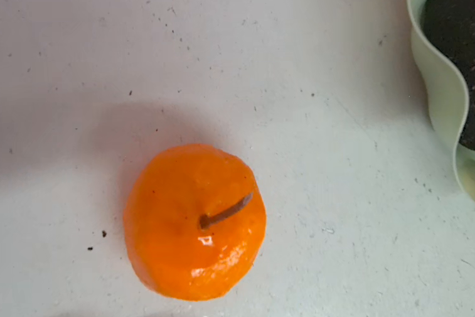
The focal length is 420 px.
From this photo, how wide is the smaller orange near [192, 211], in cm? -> Approximately 5.4 cm
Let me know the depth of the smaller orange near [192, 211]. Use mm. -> Approximately 156 mm
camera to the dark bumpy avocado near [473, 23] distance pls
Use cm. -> Approximately 21.1 cm
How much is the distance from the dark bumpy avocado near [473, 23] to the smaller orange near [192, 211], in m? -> Approximately 0.166 m
